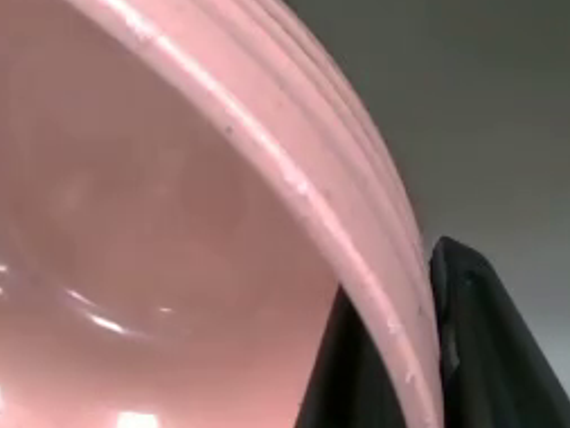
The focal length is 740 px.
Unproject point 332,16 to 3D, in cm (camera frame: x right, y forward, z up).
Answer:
(3.0, 46.7, 12.1)

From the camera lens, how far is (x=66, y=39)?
0.414 feet

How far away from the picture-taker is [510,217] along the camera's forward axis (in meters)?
0.34

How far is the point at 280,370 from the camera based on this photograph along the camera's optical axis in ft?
0.46

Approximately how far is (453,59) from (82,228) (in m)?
0.32

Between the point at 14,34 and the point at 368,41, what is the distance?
0.34 m

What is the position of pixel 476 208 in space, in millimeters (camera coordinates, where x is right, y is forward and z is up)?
(93, 351, 2)

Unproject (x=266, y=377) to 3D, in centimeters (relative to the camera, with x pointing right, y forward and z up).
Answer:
(-0.3, 14.0, -3.2)

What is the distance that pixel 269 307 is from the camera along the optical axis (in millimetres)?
138

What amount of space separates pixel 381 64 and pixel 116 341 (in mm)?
311

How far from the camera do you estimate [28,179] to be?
0.14 metres

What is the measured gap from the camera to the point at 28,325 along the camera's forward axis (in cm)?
15.6

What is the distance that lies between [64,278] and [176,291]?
0.02 m

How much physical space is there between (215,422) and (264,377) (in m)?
0.01

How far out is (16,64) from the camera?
13.1cm

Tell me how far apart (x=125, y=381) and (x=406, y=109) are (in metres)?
0.28

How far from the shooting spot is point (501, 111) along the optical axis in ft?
1.28

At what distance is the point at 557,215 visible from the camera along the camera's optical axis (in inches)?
13.42
